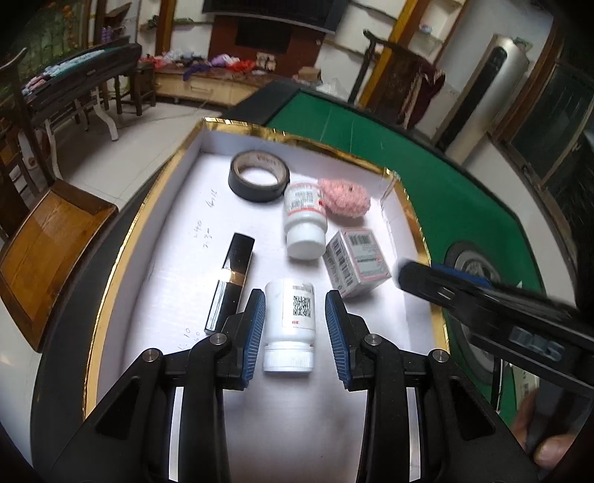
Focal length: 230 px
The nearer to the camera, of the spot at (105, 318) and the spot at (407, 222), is the spot at (105, 318).
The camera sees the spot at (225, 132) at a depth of 206mm.
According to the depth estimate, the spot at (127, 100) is 1471mm from the camera.
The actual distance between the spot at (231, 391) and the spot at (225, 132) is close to 224mm.
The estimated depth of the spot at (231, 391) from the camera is 117mm.
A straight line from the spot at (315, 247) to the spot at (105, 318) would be 146mm long.
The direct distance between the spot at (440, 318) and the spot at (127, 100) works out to 2650mm.
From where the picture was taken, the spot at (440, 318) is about 149mm away.
